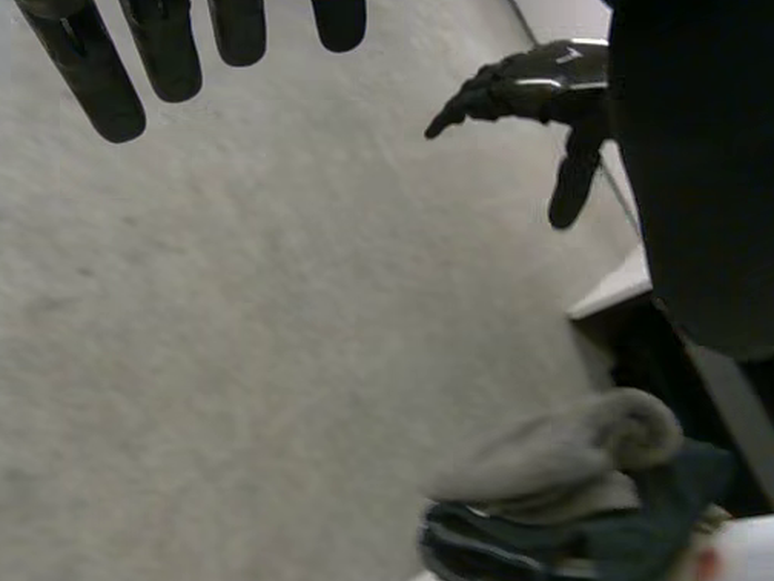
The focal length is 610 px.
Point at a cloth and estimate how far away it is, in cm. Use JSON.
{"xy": [547, 471], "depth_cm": 52.6}
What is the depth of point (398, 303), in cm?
117.4
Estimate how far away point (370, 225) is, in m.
1.217
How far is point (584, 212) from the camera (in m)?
2.154
